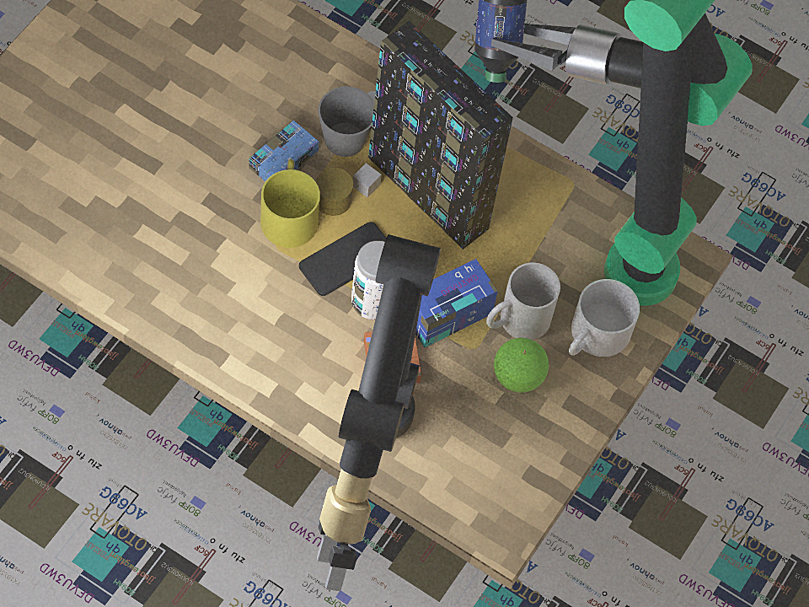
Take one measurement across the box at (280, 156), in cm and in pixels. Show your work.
True span ≈ 10.6 cm
Edges: (258, 176), (308, 133)
Apparent span = √((308 − 258)² + (176 − 133)²) = 66 px
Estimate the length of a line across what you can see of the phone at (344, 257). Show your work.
True span ≈ 5.7 cm
Edges: (335, 241), (353, 272)
Apparent span = √((353 − 335)² + (272 − 241)²) = 36 px
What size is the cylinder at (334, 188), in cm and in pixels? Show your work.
True span ≈ 7.3 cm
Edges: (334, 168), (334, 215)
Apparent span = 215 − 168 = 47 px
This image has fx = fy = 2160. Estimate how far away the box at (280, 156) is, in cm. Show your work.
Distance from the camera = focal length × true span / apparent span = 2160 × 10.6 / 66 = 346.9 cm
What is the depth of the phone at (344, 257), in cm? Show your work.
Distance from the camera = focal length × true span / apparent span = 2160 × 5.7 / 36 = 342.0 cm
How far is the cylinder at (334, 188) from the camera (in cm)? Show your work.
Distance from the camera = focal length × true span / apparent span = 2160 × 7.3 / 47 = 335.5 cm
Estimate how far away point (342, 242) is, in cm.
331.9
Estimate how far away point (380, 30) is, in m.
4.417
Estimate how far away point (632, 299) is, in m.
3.246
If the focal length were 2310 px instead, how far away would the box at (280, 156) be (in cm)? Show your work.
Distance from the camera = focal length × true span / apparent span = 2310 × 10.6 / 66 = 371.0 cm
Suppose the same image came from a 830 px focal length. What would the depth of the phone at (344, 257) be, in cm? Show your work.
Distance from the camera = focal length × true span / apparent span = 830 × 5.7 / 36 = 131.4 cm
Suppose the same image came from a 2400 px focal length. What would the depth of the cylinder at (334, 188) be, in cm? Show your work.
Distance from the camera = focal length × true span / apparent span = 2400 × 7.3 / 47 = 372.8 cm
